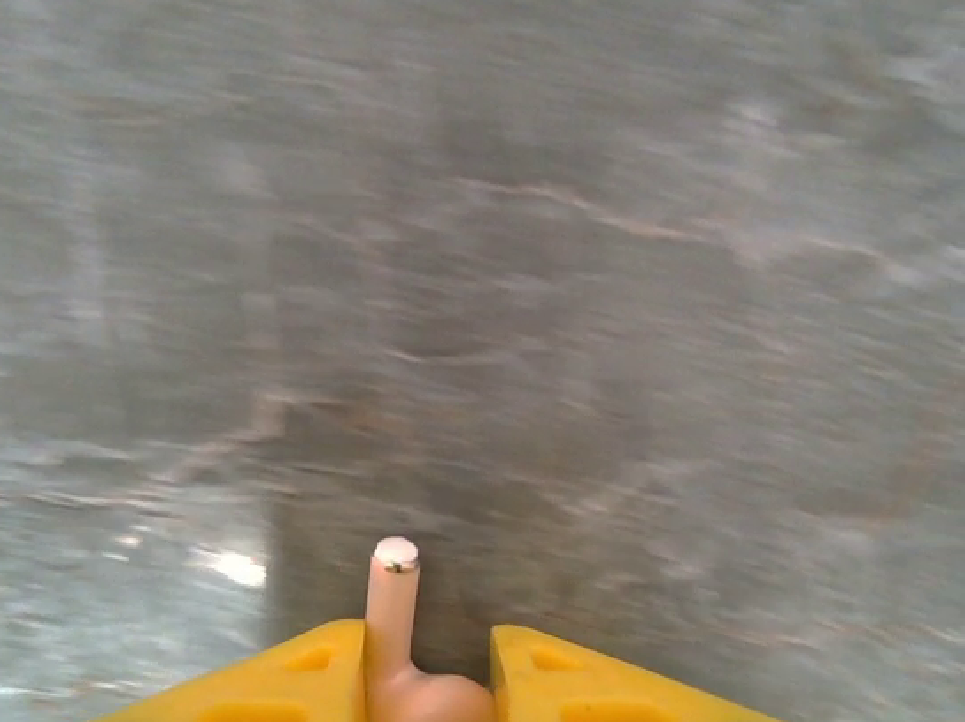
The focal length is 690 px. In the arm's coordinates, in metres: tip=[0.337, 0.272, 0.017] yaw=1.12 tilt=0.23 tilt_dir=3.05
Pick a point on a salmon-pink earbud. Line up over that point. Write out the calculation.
Salmon-pink earbud: at (429, 721)
Going straight down, the gripper lands at: (436, 656)
Error right in the picture ≈ 0.000 m
Error up in the picture ≈ -0.004 m
Picture right, in the arm's axes = (cos(yaw), sin(yaw)) = (cos(1.12), sin(1.12)) = (0.436, 0.900)
Picture up, in the arm's axes = (-sin(yaw), cos(yaw)) = (-0.900, 0.436)
Move = error right * picture right + error up * picture up = 0.000 * (0.436, 0.900) + (-0.004) * (-0.900, 0.436) = (0.004, -0.002) m
Goal = tip + move = (0.337, 0.272) + (0.004, -0.002) = (0.341, 0.270) m
Distance to move = sqrt(0.004^2 + (-0.002)^2) = 0.004 m
Lined up to begin with (within 0.02 m)? 0.004 < 0.02, so yes
